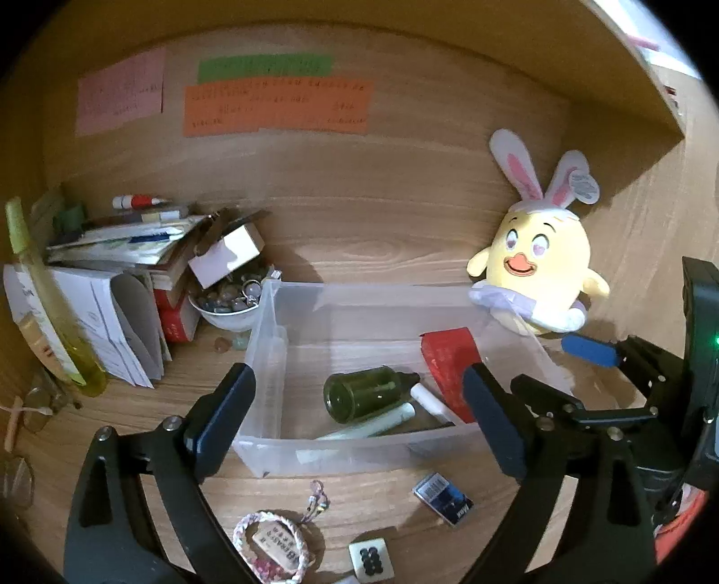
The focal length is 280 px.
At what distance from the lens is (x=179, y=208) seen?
0.244m

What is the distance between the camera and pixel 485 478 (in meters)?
0.181

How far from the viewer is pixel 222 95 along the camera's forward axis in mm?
214

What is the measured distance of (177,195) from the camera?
10.36 inches

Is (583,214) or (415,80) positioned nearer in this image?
(415,80)

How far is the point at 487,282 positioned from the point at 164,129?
1.509ft

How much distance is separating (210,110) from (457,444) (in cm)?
38.9

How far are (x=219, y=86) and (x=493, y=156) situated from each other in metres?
0.353

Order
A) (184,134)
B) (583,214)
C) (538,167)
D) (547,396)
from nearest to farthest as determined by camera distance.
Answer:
1. (547,396)
2. (184,134)
3. (583,214)
4. (538,167)

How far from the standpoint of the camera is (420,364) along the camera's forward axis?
290mm

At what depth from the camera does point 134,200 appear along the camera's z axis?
0.770ft

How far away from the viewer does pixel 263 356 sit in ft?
0.690

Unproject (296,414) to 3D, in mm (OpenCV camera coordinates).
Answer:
(-56, 112, 225)

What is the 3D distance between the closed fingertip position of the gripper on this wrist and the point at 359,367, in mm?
156

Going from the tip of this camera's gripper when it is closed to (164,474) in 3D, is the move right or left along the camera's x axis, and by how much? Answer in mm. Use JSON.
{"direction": "left", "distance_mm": 51}

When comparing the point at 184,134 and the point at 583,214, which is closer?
the point at 184,134

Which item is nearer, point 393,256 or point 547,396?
point 547,396

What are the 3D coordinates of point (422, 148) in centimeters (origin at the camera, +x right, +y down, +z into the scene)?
(7.7, -17.3, 29.9)

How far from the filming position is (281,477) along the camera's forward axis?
0.175m

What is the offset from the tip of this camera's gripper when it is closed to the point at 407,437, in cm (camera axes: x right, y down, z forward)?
(2.9, 5.2, 1.5)

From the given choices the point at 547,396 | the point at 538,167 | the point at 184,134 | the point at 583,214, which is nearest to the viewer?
the point at 547,396

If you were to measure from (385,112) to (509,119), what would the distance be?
180 millimetres

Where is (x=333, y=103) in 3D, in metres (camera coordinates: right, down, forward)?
(-0.028, -0.203, 0.250)

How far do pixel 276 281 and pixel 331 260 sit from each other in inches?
4.73

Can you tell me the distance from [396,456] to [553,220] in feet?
1.024

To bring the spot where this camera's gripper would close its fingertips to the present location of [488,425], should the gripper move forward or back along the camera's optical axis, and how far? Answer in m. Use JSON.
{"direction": "back", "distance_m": 0.048}

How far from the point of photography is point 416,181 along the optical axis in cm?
32.3
